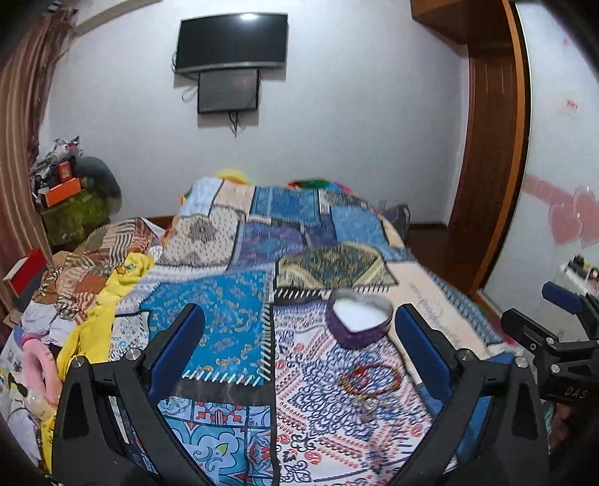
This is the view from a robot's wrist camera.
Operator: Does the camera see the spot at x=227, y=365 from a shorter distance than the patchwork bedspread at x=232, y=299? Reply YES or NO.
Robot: YES
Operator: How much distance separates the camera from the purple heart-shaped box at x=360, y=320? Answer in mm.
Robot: approx. 302mm
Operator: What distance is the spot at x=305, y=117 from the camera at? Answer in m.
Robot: approx. 1.409m
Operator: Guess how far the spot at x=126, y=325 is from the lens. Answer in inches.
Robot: approx. 12.7in
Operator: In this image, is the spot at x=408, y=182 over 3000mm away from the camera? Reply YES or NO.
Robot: NO
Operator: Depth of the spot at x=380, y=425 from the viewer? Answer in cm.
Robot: approx. 17.2cm
